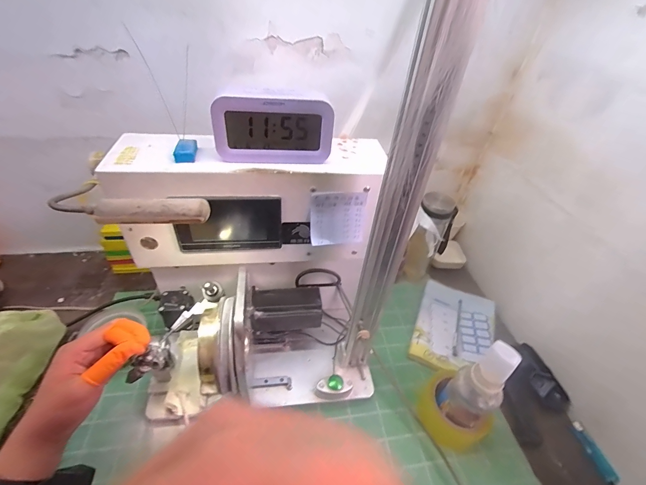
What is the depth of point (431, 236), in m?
0.64
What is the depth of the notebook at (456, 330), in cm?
63.8
